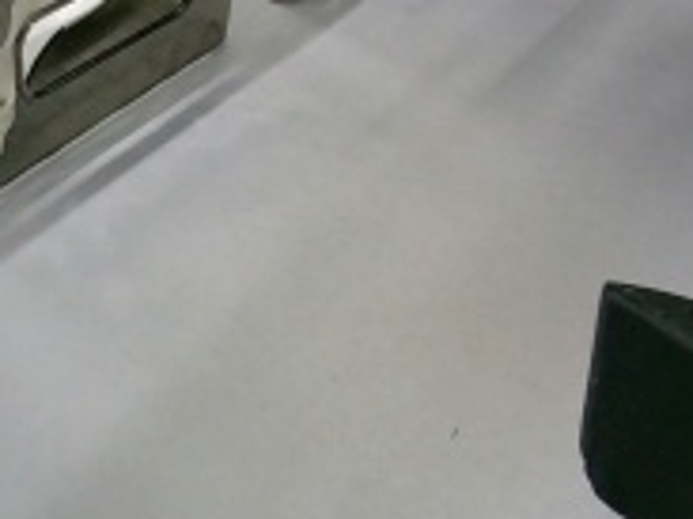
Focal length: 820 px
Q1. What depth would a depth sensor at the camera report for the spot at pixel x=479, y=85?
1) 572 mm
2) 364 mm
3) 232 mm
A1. 2)

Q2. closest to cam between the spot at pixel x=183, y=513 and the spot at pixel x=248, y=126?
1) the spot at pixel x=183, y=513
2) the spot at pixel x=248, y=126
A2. 1)

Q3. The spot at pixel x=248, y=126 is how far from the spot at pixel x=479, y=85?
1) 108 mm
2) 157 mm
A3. 1)

